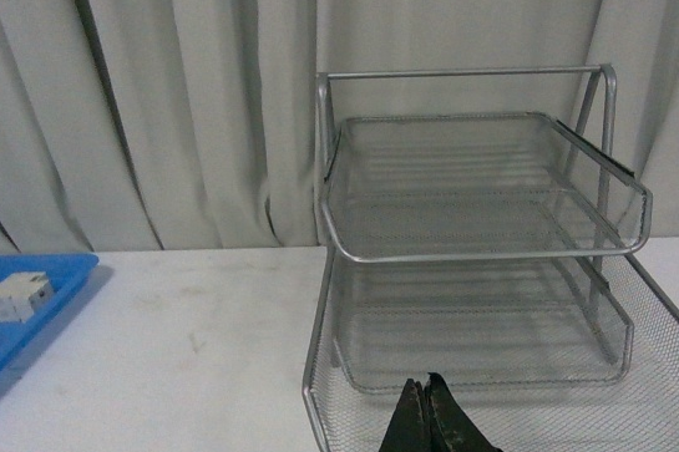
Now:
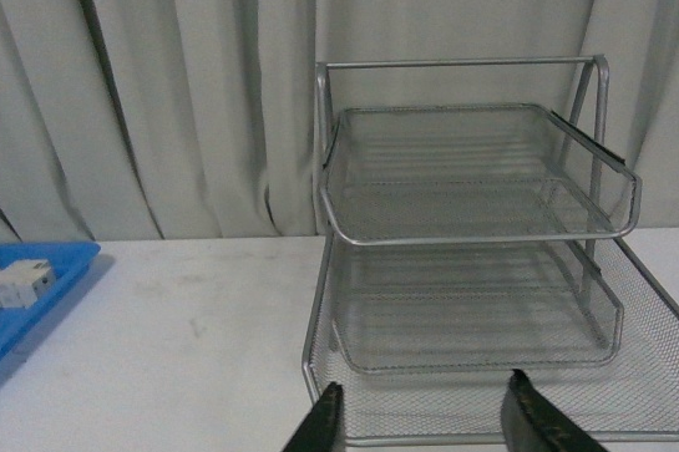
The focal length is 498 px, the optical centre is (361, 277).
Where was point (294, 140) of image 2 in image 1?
[295, 150]
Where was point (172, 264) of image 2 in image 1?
[172, 276]
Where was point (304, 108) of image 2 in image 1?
[305, 119]
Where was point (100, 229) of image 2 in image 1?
[99, 240]
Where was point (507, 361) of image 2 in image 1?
[514, 380]
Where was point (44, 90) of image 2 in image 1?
[42, 101]
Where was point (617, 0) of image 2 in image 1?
[623, 8]
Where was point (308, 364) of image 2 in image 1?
[308, 389]
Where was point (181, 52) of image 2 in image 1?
[180, 63]
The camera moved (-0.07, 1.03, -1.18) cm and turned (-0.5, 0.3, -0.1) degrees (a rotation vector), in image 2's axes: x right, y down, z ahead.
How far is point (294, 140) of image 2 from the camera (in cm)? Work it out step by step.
Same point in image 1: (295, 150)
Lens distortion: small
Corrected for the turn = (295, 150) rotated by (0.5, -0.3, 0.1) degrees = (292, 145)
Parallax in y = 145 - 140 = 5 px, too small to triangulate
Depth by eye ≈ 64.8 cm
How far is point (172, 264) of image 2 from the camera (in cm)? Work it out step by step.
Same point in image 1: (172, 276)
Lens distortion: small
Corrected for the turn = (172, 276) rotated by (0.5, -0.3, 0.1) degrees = (169, 271)
Parallax in y = 271 - 264 = 7 px, too small to triangulate
Depth by eye ≈ 70.3 cm
